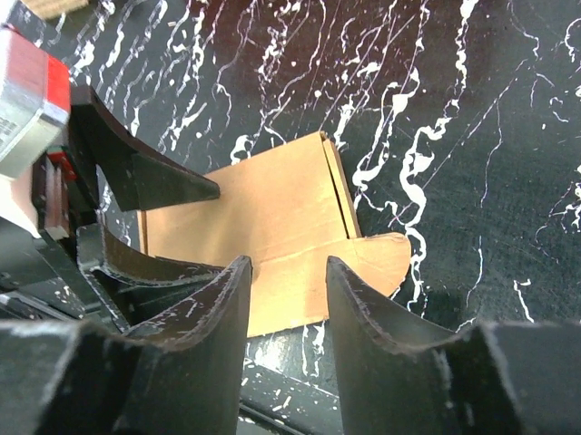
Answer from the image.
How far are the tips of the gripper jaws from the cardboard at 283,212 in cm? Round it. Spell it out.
Twelve centimetres
